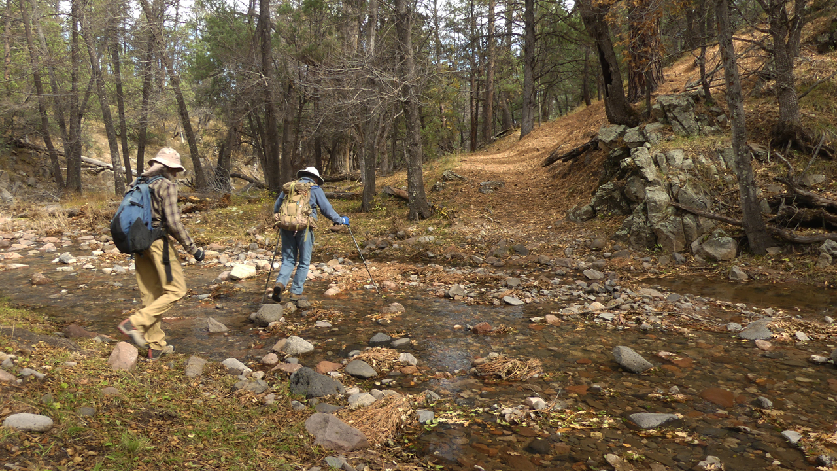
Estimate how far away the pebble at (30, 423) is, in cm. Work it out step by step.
Opposite edges: (4, 419), (52, 424)
Actual span ≈ 27.7 cm
Span in pixels = √((52 − 4)² + (424 − 419)²) = 48 px
Focal length ≈ 440 px
Distance = focal length × actual span / span in pixels = 440 × 27.7 / 48 = 253.9 cm
